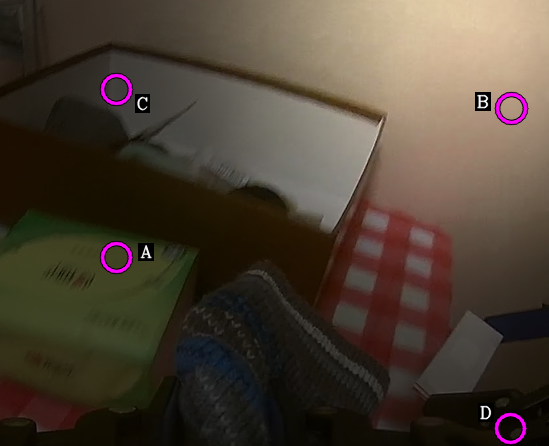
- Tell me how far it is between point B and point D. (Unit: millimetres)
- 391 millimetres
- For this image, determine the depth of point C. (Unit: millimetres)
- 581 millimetres
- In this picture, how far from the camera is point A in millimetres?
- 287 millimetres
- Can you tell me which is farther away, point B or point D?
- point B
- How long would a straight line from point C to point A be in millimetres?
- 365 millimetres
